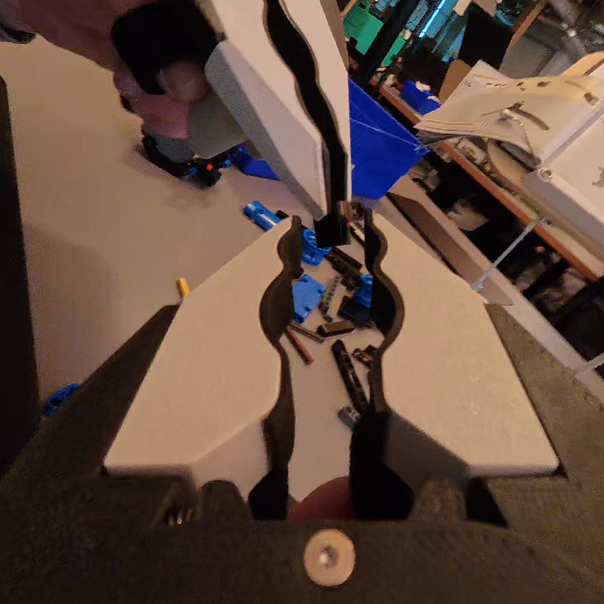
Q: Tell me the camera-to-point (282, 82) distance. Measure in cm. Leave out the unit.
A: 14.1
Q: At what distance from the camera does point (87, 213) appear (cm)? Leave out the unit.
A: 29.6
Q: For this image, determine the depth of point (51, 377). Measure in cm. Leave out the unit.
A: 21.1
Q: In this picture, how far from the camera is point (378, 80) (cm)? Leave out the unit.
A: 226.5
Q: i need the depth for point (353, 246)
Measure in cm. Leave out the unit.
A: 47.8
